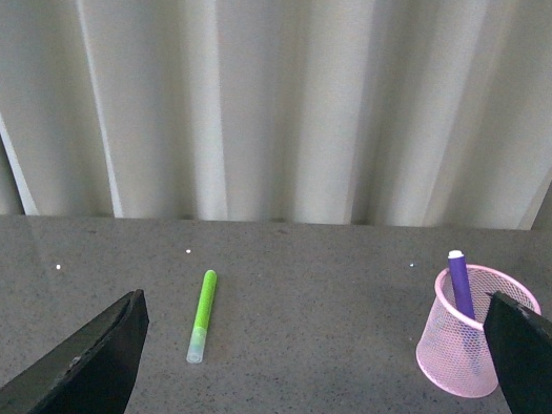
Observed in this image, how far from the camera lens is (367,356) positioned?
17.00 inches

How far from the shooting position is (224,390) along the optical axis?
1.272 ft

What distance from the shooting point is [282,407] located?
376 millimetres

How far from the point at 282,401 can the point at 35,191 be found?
47.0 cm

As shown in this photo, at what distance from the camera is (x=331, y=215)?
657 millimetres

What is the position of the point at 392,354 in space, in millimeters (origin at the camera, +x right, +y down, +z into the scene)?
(123, 155, 435)

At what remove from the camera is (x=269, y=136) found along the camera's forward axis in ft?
1.965

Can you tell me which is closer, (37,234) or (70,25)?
(70,25)

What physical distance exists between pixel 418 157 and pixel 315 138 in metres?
0.150

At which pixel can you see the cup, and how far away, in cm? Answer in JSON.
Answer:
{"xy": [473, 332], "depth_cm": 35.1}

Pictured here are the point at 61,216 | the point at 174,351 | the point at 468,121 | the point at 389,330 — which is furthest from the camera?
the point at 61,216

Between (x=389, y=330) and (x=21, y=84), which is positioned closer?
(x=389, y=330)

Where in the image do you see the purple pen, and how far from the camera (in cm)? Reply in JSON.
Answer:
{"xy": [461, 285], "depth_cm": 39.3}

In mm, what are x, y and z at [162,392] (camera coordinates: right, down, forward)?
(-105, 172, 382)

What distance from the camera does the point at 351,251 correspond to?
59.8 centimetres

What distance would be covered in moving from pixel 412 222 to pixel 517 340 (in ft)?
1.965

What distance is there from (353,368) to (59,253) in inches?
16.11

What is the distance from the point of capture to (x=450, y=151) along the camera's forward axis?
0.598 metres

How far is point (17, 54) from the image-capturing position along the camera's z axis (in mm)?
516
